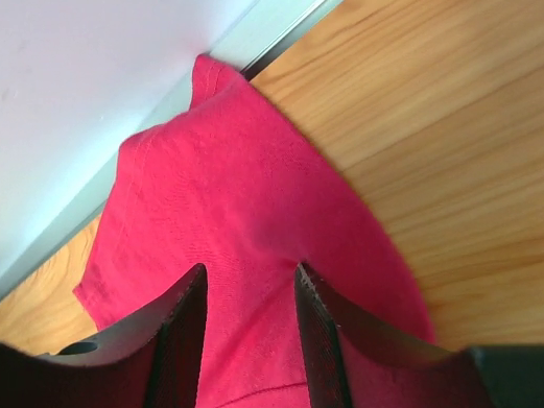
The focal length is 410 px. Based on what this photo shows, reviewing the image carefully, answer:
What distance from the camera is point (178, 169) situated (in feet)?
0.600

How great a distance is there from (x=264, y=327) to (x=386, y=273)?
5.7 cm

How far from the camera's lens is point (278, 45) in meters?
0.164

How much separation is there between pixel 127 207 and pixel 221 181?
0.230ft

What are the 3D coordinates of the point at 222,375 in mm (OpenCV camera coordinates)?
(-21, 75, 172)

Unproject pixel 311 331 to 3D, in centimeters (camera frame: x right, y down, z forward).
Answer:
(1.1, 3.4, 10.7)

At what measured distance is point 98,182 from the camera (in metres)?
0.280

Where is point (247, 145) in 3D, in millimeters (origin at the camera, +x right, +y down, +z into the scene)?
(-9, -23, 159)

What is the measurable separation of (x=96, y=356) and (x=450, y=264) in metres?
0.095

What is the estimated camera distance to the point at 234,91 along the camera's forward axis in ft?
0.531

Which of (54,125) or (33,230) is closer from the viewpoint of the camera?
(54,125)

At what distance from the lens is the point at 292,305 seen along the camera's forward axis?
15.0 centimetres

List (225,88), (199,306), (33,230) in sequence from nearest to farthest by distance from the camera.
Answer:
(199,306), (225,88), (33,230)

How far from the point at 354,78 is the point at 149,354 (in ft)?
0.331

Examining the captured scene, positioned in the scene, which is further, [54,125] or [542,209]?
[54,125]

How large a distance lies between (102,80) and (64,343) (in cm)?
25.2

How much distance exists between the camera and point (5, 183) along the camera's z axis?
0.815ft

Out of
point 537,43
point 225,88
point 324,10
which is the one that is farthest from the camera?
point 225,88

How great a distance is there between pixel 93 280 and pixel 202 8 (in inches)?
6.77

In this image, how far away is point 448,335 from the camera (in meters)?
0.118

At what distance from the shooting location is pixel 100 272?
239 millimetres

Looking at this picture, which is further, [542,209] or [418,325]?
[418,325]

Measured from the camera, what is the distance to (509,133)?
10.3 cm
